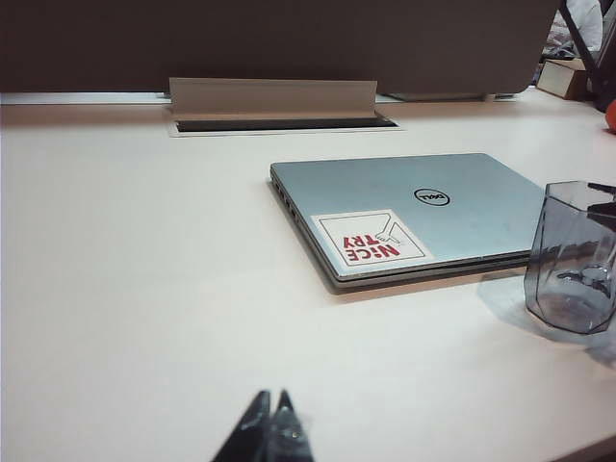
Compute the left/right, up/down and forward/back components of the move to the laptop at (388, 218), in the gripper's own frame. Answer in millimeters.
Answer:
79 mm right, then 124 mm down, then 330 mm forward.
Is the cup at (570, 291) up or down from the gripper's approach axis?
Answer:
Down.
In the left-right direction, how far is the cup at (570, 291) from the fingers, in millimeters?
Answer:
204 mm right.
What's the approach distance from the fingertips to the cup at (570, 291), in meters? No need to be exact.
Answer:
0.21 m.
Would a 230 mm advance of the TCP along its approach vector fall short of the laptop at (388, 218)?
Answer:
Yes.
